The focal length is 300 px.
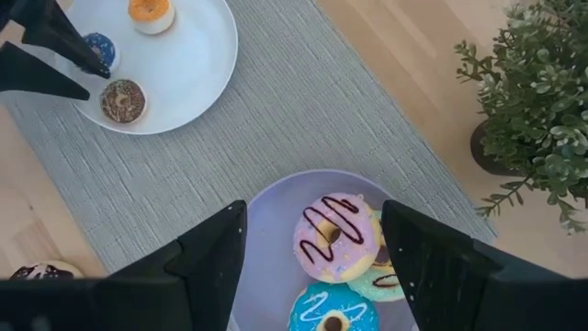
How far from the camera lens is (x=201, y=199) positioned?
12.77 inches

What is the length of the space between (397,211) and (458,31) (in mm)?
361

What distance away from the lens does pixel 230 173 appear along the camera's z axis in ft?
1.08

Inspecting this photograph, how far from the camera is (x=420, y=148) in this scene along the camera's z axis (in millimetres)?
336

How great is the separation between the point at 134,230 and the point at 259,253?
0.14 metres

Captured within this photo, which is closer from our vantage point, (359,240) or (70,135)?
(359,240)

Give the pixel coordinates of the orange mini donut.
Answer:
(150,9)

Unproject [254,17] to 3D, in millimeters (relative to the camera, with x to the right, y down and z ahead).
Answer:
(-47, -178, 355)

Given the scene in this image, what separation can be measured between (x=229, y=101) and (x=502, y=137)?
0.862 ft

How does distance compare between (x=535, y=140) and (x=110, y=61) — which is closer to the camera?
(x=535, y=140)

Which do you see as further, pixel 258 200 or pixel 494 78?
pixel 258 200

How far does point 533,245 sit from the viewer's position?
322mm

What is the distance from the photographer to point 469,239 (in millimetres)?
72

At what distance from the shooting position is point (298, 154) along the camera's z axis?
1.092 feet

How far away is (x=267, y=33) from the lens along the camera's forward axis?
0.35 metres

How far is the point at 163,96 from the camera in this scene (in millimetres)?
335

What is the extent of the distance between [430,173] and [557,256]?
0.526ft

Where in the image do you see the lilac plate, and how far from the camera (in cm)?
[276,239], 31.4 cm

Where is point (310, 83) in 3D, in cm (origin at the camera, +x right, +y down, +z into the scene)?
(2.0, -9.7, 34.5)
